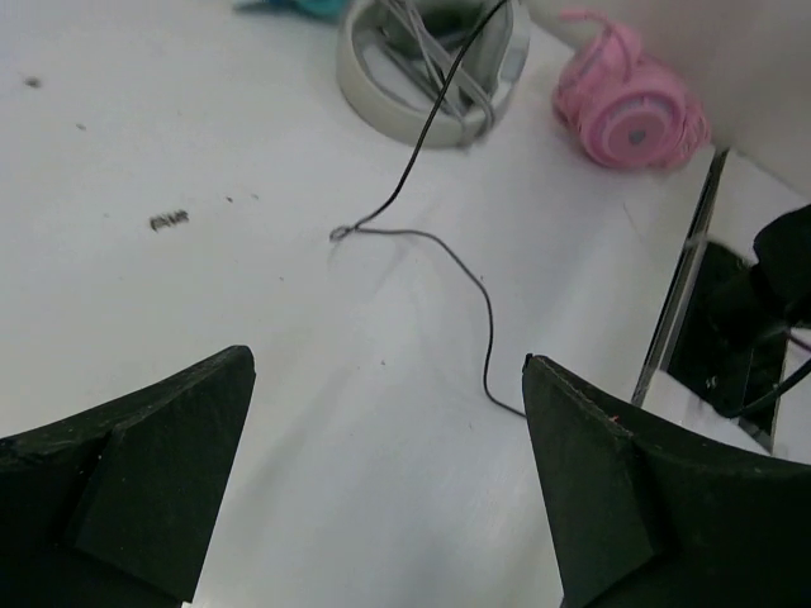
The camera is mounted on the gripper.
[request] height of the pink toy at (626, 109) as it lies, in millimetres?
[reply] 106 mm
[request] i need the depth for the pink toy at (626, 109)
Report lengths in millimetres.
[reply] 487 mm
